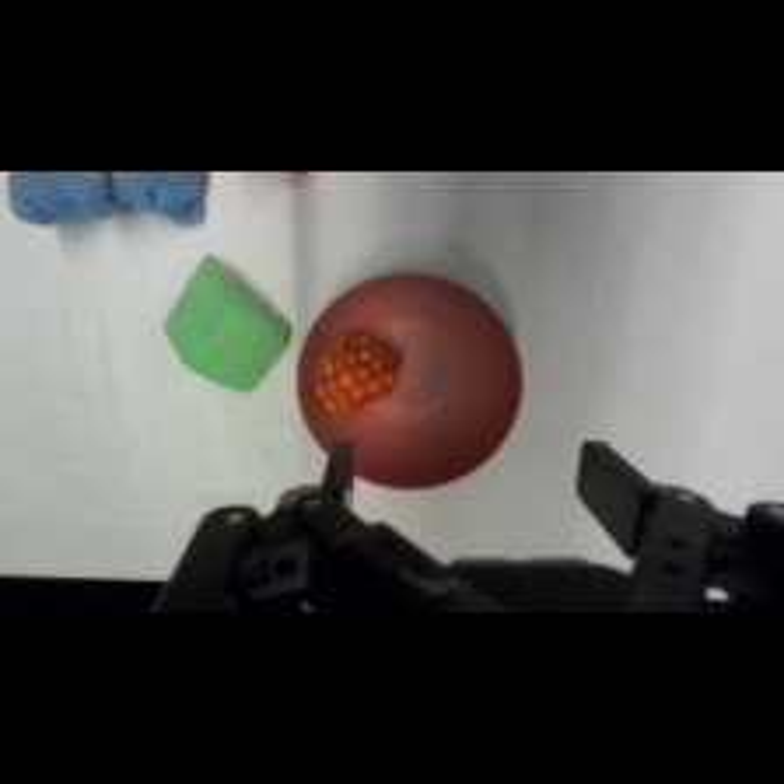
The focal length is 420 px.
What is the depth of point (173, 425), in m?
0.420
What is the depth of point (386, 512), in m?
0.424
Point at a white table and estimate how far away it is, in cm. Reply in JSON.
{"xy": [666, 299], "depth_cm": 34.9}
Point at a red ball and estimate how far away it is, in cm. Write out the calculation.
Pixel: (355, 372)
Edges: (313, 372), (397, 372)
Size in pixels = 397 − 313 = 84 px
Actual size ≈ 6.7 cm
Depth = focal length × actual size / size in pixels = 420 × 6.7 / 84 = 33.5 cm
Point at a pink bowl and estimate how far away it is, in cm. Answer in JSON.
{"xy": [460, 407], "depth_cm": 37.5}
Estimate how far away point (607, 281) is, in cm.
34.9
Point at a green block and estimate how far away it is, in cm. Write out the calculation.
Pixel: (225, 323)
Edges: (182, 295), (269, 367)
Size in pixels = √((269 − 182)² + (367 − 295)²) = 113 px
Actual size ≈ 9.4 cm
Depth = focal length × actual size / size in pixels = 420 × 9.4 / 113 = 34.9 cm
